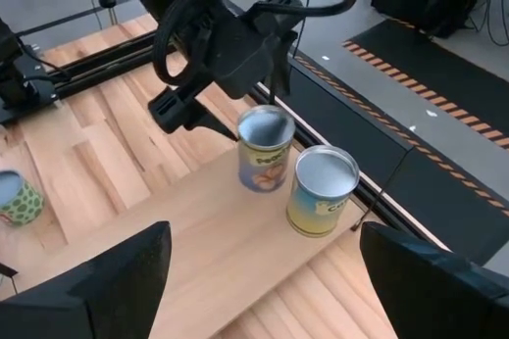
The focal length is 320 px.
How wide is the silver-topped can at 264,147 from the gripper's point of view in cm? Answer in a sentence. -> My estimate is 6.4 cm.
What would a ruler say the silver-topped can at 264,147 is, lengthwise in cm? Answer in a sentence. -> It comes to about 11.6 cm.
